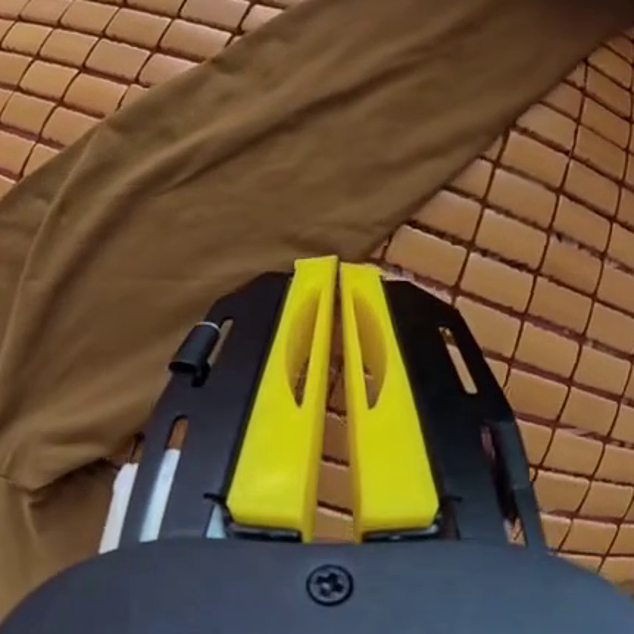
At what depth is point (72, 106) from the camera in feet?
0.591

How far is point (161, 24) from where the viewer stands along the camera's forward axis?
0.179 m

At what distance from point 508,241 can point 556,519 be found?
5.96 inches

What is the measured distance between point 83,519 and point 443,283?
0.702 ft

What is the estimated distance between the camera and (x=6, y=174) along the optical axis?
179mm

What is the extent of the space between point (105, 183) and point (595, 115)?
26.7 cm

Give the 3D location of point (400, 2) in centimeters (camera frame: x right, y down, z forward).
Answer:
(4.4, -17.0, 18.0)

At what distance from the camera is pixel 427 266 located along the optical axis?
182mm

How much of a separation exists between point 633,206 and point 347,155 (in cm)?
16.4

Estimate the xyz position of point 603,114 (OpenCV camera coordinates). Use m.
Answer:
(0.165, -0.112, 0.182)

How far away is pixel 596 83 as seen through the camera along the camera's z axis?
0.594ft

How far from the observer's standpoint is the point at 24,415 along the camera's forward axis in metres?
0.182

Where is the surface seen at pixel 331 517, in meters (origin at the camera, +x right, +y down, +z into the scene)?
(0.006, 0.094, 0.184)

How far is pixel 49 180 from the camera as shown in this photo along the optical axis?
17.9cm

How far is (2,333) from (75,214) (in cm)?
7.5

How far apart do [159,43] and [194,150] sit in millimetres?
71

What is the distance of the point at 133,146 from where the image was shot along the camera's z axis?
0.589ft

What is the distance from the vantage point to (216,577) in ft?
0.169
